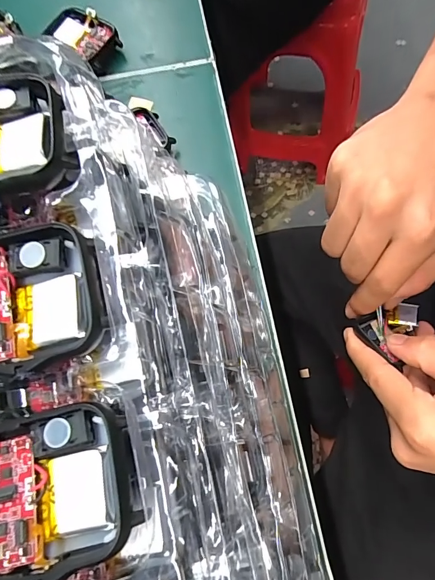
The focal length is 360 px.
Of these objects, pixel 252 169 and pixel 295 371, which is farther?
pixel 252 169

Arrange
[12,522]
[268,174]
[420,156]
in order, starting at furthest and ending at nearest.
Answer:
[268,174] → [420,156] → [12,522]

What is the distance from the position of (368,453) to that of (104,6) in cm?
46.6

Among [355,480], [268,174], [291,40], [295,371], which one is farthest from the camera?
[268,174]

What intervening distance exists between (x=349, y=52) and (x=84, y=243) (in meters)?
0.986

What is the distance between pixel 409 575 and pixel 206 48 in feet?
1.609

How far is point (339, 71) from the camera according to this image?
3.047 feet

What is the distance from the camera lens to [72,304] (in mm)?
105

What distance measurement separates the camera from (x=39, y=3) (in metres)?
0.328

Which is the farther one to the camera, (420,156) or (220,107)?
(220,107)

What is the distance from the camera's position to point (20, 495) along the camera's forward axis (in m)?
0.088

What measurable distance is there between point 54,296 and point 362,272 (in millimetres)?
183

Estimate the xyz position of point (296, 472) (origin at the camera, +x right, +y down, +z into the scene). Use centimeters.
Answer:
(3.4, 7.9, 14.0)

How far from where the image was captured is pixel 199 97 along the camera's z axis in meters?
0.264

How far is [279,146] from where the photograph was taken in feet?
3.341

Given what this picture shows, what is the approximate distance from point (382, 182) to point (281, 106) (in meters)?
1.167

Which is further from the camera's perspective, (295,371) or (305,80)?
(305,80)

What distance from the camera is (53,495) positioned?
87 millimetres

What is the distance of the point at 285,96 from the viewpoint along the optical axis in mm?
1254

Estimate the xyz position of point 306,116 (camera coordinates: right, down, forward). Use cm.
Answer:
(29.4, -51.9, 122.2)

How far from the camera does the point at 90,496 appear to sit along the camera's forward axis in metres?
0.086

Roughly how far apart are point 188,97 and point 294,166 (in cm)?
93.7

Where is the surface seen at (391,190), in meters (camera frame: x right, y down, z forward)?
(0.093, -0.049, 0.193)
